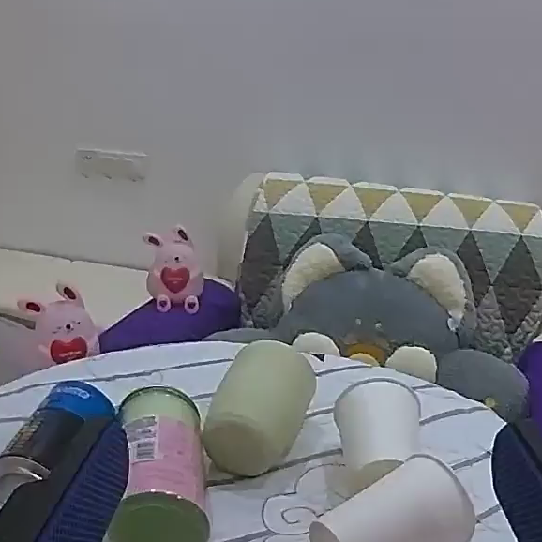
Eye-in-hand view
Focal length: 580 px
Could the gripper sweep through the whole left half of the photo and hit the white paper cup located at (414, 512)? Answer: no
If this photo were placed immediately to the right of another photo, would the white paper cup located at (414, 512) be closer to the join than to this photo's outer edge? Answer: no
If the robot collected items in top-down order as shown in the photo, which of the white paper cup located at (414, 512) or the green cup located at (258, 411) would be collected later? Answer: the white paper cup
